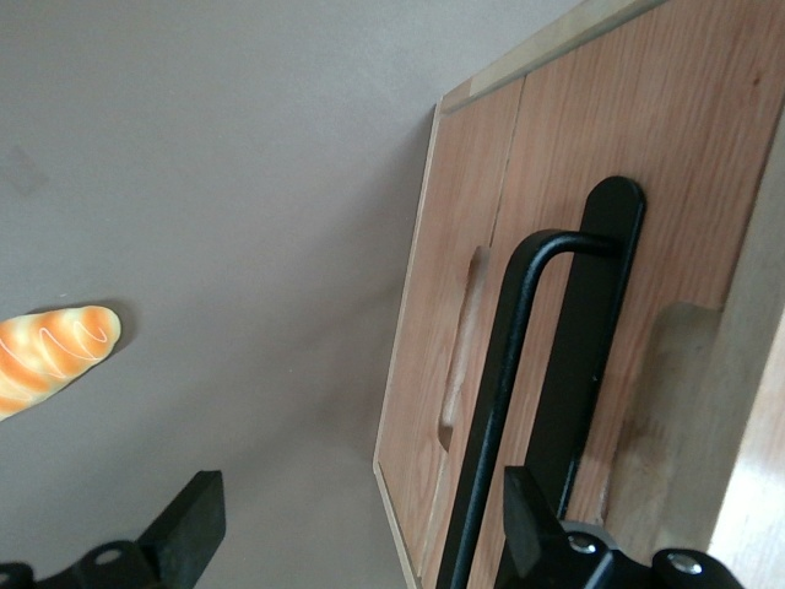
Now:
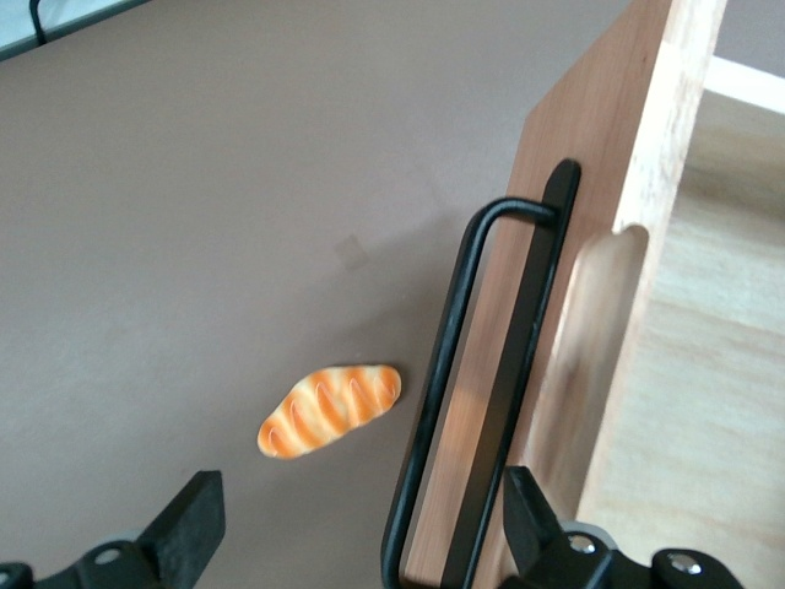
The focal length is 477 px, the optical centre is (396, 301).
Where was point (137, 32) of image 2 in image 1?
out of view
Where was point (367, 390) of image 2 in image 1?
[66, 338]
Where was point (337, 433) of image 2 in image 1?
[38, 392]
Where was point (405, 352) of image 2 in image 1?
[124, 288]
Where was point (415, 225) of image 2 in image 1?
[102, 127]
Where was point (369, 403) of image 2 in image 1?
[72, 352]
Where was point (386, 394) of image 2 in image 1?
[94, 339]
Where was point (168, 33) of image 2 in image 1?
out of view
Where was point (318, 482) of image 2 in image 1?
[46, 443]
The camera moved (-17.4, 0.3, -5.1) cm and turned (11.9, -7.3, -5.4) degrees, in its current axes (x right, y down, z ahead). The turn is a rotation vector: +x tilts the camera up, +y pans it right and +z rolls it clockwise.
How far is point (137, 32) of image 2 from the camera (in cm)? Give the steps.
Match in image 1: out of view, so can't triangulate
Estimated depth ≈ 41.7 cm
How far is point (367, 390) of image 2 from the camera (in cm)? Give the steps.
Match in image 1: (66, 338)
Lens distortion: small
Corrected for the turn = (66, 338) rotated by (-11.9, 7.3, 5.4) degrees = (134, 406)
Disparity in x = 134 − 367 = -233 px
Pixels from centre = 134 − 396 = -262 px
Depth = (focal length × move right − pixels from centre × move ahead) / disparity = (477 × (-17.4) − (-262) × (-5.1)) / (-233) = (-8299.8 − 1336.2) / (-233) = -9636 / (-233) = 41.4 cm
